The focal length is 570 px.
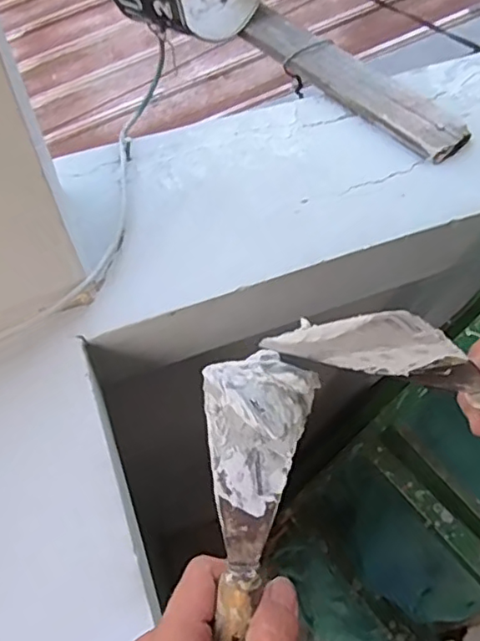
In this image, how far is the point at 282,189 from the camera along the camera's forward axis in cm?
57.0

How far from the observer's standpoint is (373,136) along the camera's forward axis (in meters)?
0.608

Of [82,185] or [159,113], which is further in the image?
[159,113]

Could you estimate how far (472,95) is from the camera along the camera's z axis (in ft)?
2.104

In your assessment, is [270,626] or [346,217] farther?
[346,217]

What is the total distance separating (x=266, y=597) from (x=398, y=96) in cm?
54.5

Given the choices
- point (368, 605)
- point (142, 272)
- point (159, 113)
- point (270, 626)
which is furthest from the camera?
point (159, 113)

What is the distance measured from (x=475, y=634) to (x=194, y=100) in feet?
6.202

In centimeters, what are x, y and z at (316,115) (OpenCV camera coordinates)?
(8.5, -22.7, 63.1)

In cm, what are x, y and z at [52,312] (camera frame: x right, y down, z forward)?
(-16.2, -0.7, 49.1)

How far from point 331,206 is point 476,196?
14.3cm

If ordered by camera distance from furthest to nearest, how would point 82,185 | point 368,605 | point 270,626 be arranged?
point 368,605, point 82,185, point 270,626

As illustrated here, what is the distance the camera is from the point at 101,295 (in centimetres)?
50.3

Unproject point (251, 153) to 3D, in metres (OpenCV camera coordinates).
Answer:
(0.012, -0.175, 0.596)

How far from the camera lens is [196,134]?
613mm

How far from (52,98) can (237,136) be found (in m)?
2.065

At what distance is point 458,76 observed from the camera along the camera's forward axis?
667 millimetres

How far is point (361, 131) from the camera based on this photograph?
24.23 inches

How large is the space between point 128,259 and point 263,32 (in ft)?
1.203

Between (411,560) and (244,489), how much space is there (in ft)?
2.385

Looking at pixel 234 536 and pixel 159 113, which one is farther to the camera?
pixel 159 113

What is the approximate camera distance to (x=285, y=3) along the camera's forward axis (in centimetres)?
253.7

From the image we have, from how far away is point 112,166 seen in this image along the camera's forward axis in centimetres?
57.8
